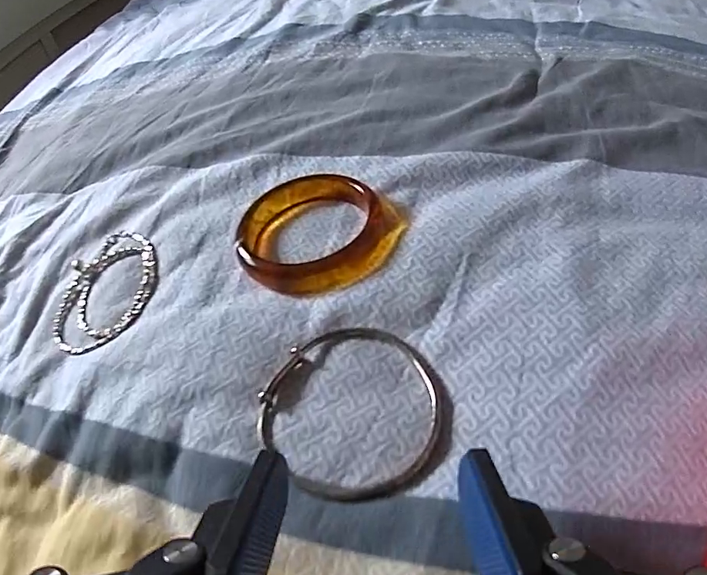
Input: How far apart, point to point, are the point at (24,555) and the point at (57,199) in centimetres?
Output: 28.9cm
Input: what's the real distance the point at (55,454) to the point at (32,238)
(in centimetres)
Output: 20.4cm
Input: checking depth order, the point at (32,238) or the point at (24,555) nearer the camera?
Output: the point at (24,555)
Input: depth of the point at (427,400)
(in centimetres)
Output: 16.7cm
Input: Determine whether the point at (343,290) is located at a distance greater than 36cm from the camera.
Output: no
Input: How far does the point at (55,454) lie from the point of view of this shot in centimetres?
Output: 18.4cm
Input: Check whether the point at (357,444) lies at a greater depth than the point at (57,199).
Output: no
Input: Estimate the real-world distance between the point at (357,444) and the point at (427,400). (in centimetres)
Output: 3.0cm
